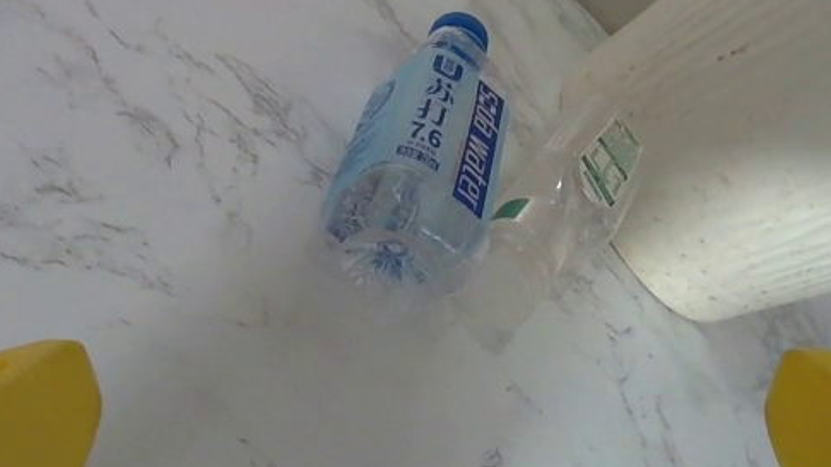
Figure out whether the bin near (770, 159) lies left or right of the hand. right
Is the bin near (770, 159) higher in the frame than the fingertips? yes
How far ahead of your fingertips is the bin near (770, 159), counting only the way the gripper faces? about 25.0 cm
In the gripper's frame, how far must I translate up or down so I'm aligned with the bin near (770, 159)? down by 9.8 cm
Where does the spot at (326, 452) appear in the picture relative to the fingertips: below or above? below
